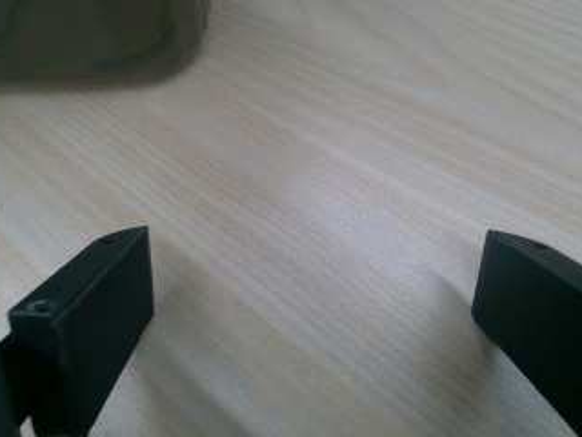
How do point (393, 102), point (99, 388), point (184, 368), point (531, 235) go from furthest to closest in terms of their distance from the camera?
point (393, 102), point (531, 235), point (184, 368), point (99, 388)

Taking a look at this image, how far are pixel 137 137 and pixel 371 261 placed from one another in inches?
3.22

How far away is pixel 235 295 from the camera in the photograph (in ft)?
0.33

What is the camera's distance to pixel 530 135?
0.430ft

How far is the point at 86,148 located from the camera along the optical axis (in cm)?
12.1

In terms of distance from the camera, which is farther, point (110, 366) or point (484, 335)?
point (484, 335)

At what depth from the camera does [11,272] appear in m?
0.10

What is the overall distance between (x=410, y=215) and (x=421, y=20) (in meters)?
0.09

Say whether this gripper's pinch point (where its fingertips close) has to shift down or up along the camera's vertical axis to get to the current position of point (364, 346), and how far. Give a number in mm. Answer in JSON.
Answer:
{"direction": "down", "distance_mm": 22}

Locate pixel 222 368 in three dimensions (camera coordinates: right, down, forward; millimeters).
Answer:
(-16, 35, 92)

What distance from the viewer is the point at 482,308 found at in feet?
0.31

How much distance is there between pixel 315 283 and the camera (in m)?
0.10

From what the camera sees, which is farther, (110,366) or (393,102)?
(393,102)

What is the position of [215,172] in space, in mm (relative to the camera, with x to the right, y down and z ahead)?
(-23, -14, 119)

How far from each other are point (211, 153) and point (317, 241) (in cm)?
4.3

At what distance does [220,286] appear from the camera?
0.10 metres

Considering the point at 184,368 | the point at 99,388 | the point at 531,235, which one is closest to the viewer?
the point at 99,388

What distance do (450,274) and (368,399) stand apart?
3.9 centimetres

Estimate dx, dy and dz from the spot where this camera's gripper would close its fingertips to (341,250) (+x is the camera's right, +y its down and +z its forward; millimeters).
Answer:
(10, 0, -5)

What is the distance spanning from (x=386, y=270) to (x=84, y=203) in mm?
87

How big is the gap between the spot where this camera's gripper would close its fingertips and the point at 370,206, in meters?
0.02

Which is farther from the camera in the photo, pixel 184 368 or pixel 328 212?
pixel 328 212

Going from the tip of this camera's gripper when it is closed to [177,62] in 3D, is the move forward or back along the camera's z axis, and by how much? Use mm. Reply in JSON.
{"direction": "forward", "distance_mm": 28}

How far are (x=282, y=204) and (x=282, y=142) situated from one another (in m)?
0.02

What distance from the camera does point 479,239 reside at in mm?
112

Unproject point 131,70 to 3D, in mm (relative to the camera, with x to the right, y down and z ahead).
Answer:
(-57, -53, 138)

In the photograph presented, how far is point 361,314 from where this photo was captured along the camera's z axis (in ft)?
0.33
